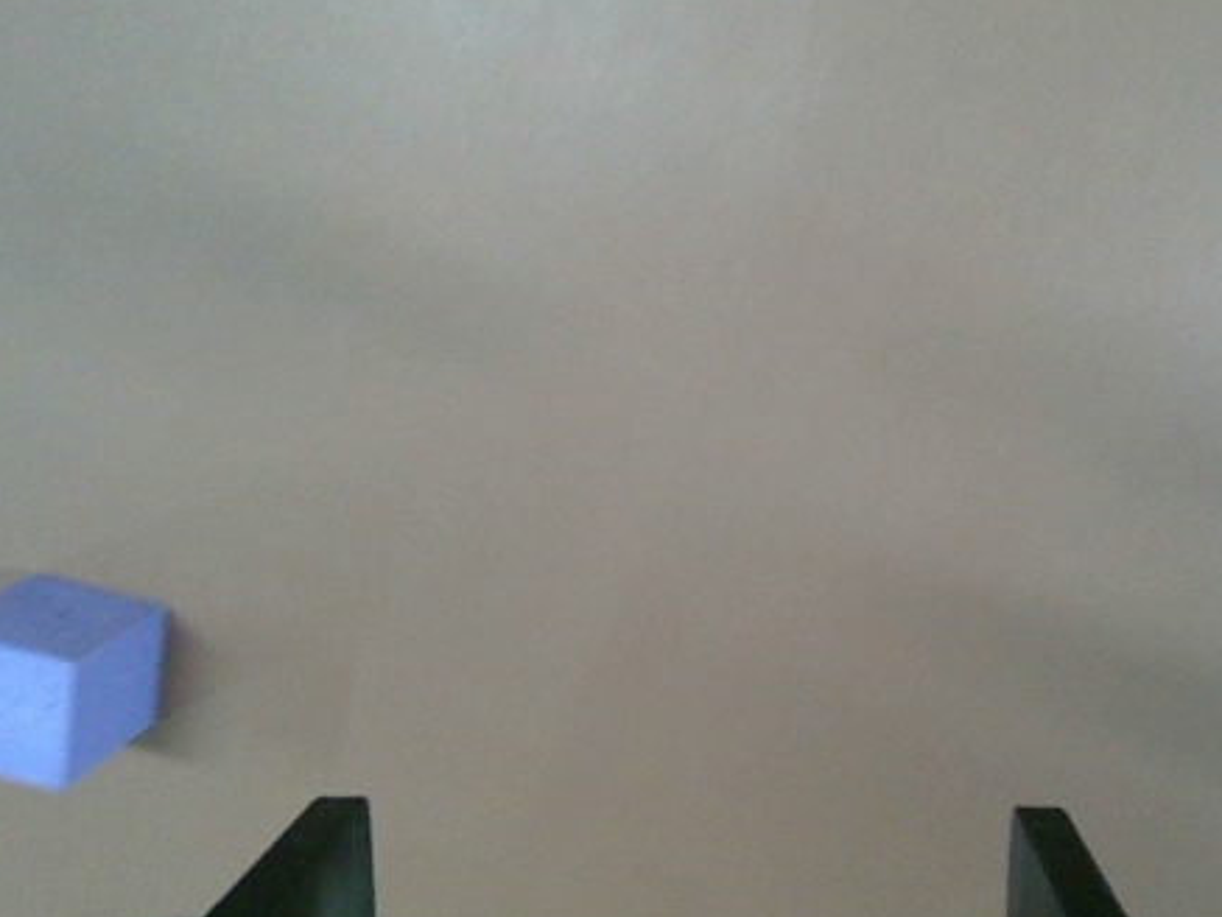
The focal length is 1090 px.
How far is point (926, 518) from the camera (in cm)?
43.4
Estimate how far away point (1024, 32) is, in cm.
38.7
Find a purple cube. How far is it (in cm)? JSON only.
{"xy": [43, 680], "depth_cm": 42.3}
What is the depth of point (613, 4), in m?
0.398
